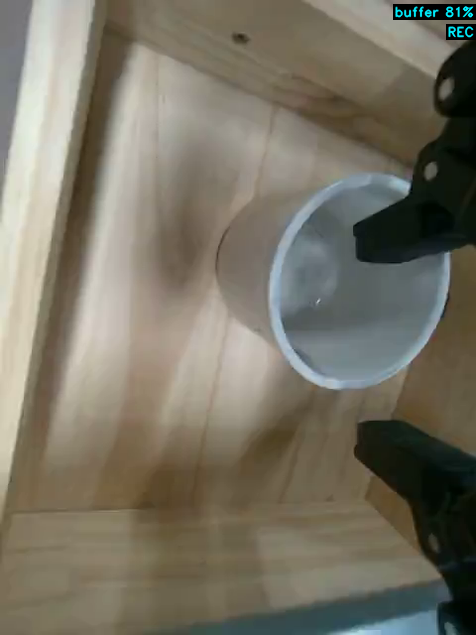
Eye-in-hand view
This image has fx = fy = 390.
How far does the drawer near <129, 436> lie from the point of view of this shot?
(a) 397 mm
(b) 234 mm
(b) 234 mm
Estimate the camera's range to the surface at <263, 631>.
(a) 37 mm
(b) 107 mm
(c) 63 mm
(b) 107 mm
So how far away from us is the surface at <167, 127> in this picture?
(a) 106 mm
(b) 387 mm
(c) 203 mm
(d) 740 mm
(c) 203 mm
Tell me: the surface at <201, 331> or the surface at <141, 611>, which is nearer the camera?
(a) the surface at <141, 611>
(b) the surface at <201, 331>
(a) the surface at <141, 611>
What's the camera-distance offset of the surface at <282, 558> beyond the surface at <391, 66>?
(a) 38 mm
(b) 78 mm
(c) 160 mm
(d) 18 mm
(b) 78 mm
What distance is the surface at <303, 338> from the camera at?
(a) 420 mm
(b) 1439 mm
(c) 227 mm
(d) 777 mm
(c) 227 mm
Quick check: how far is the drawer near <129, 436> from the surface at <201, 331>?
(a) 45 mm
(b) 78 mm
(b) 78 mm
